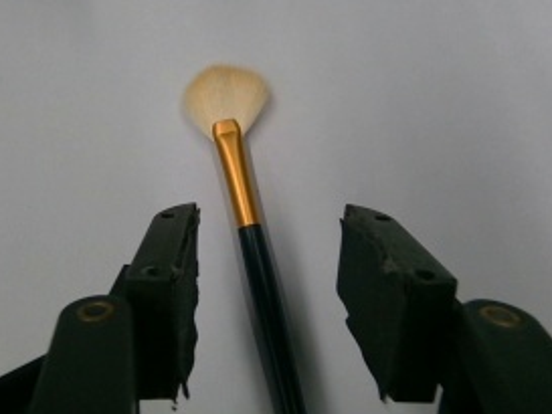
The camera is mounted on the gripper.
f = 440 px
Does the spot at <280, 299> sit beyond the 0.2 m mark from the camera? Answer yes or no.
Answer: No.
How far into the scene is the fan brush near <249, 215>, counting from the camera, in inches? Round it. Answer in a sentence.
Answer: The fan brush near <249, 215> sits 5 in from the camera.
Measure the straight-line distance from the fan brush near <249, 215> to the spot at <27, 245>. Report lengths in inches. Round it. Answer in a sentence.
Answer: distance from the fan brush near <249, 215> to the spot at <27, 245> is roughly 3 in
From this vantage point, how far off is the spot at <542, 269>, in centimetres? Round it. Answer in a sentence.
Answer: The spot at <542, 269> appears at a camera distance of 14 cm.
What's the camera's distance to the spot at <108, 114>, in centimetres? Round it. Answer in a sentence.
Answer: The range from the camera to the spot at <108, 114> is 15 cm.
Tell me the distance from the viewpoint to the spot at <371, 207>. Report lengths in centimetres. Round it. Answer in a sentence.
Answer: The camera sees the spot at <371, 207> at a depth of 14 cm.
